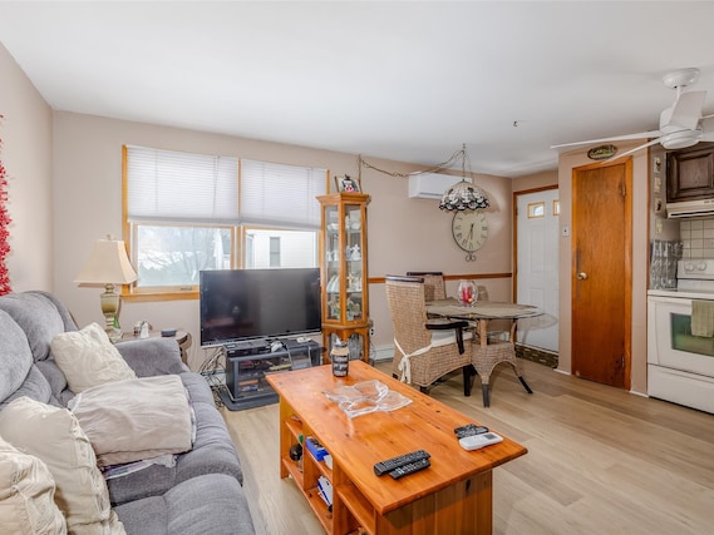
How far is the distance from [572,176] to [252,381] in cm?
374

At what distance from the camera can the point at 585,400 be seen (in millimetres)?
3248

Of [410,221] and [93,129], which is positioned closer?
[93,129]

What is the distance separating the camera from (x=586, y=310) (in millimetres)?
3781

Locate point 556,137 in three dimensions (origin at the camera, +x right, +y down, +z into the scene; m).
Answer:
(1.92, -1.25, 3.58)

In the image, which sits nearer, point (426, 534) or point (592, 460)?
point (426, 534)

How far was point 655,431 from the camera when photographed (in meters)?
2.67

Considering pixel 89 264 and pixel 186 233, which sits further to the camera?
pixel 186 233

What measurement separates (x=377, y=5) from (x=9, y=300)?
2.17m

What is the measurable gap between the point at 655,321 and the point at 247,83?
3.82m

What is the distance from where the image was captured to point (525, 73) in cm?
236

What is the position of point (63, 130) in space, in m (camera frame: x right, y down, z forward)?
(-2.30, -1.07, 2.98)

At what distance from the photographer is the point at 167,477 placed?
54.2 inches

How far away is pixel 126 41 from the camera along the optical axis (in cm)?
205

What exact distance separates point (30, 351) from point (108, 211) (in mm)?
1831

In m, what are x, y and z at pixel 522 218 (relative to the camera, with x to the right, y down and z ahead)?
(2.36, -0.70, 5.33)

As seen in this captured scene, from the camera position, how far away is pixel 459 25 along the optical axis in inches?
74.1

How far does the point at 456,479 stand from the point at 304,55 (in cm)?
224

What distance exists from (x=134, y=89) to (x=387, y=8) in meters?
1.88

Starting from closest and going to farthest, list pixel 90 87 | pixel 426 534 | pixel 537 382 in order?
pixel 426 534
pixel 90 87
pixel 537 382

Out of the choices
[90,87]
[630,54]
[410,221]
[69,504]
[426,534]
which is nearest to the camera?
[69,504]

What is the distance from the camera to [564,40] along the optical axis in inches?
79.0

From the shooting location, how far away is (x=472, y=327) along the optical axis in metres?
3.46
